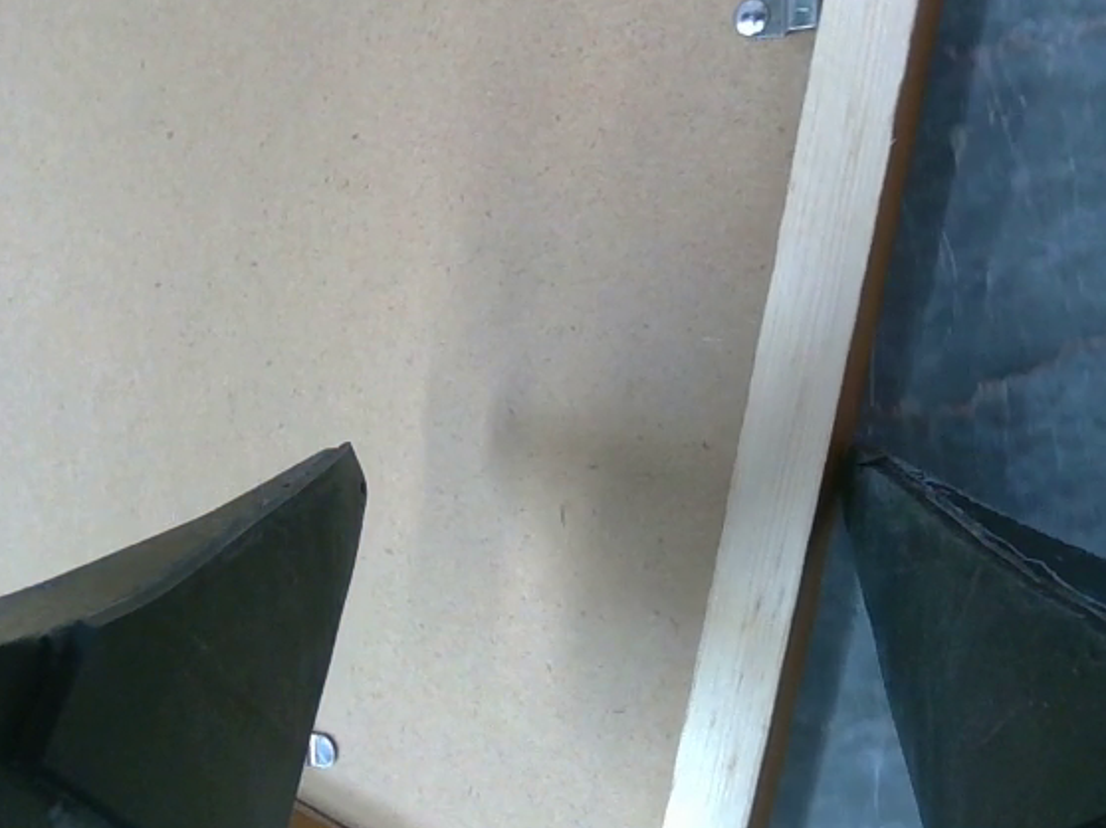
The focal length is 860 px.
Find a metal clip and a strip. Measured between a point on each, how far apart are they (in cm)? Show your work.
Metal clip: at (774, 14), depth ≈ 15.3 cm
Strip: at (863, 40), depth ≈ 13.7 cm
Gap in the image plane ≈ 1.6 cm
Depth gap = 15.3 - 13.7 = 1.6 cm
Distance = sqrt(gap in the image plane^2 + depth gap^2) = sqrt(1.6^2 + 1.6^2) = 2.3 cm
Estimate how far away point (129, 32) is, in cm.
22.1
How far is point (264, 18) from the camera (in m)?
0.20
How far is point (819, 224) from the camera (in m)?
0.14
